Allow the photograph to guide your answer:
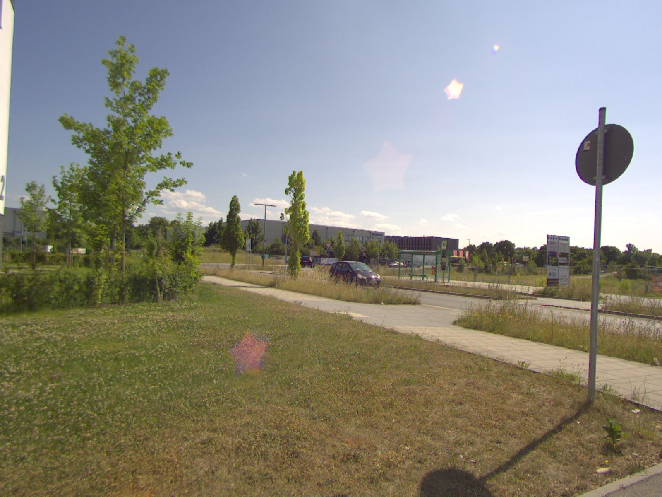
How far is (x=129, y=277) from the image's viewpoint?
10242 millimetres

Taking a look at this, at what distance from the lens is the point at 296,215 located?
2221cm

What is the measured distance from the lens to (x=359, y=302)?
44.8ft

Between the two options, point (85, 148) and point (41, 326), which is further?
point (85, 148)

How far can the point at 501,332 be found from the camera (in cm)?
889

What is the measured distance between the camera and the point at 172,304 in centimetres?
964

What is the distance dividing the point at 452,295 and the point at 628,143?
14.4 meters

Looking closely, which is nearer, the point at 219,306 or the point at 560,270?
the point at 219,306

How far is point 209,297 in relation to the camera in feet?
37.9

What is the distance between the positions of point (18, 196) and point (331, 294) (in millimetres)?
30305

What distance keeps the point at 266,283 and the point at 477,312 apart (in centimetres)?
1335

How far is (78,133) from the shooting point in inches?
431

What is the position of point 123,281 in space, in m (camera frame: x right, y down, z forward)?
(-5.18, 0.79, 10.21)

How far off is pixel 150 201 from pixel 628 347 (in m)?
11.5

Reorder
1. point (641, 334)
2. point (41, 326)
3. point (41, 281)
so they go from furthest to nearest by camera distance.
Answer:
point (41, 281) → point (641, 334) → point (41, 326)

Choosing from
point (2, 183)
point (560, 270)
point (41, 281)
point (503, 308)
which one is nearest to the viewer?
point (41, 281)

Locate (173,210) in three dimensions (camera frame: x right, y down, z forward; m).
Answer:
(-5.39, -1.24, 14.02)

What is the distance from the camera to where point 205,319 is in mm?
7835

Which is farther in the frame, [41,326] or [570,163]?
[41,326]

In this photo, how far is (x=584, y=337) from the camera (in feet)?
25.9

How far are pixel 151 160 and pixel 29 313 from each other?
4870mm

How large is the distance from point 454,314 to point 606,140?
24.9 ft

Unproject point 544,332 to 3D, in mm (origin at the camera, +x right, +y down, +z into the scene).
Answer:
(4537, 1721, 8594)
